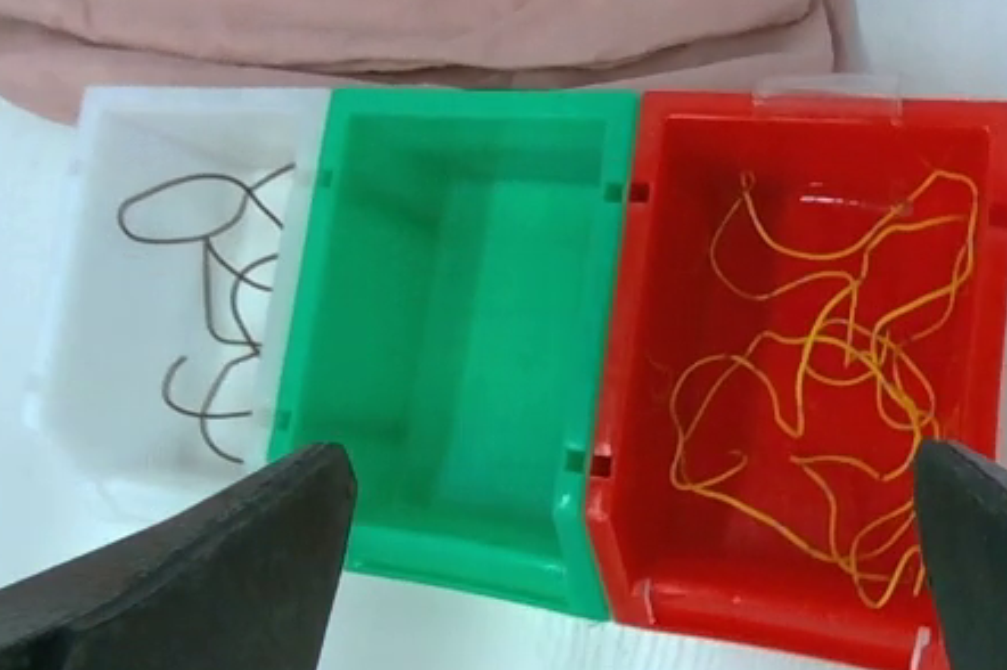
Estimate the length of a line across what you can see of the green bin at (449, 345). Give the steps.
Physical size ≈ 18.2 cm
Edges: (434, 585), (465, 91)
Size in the image = sqrt((465 - 434)^2 + (585 - 91)^2) = 495 px
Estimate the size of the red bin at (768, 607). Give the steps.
Physical size ≈ 17.7 cm
Edges: (767, 645), (839, 98)
Size in the image = sqrt((839 - 767)^2 + (645 - 98)^2) = 552 px
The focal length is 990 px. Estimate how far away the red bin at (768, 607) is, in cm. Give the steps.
Distance = focal length * physical size / size in the image = 990 * 17.7 / 552 = 31.7 cm
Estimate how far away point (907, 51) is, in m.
0.38
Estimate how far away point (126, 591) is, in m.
0.09
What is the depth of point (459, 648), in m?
0.40
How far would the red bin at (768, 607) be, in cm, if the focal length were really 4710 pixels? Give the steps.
Distance = focal length * physical size / size in the image = 4710 * 17.7 / 552 = 151.0 cm
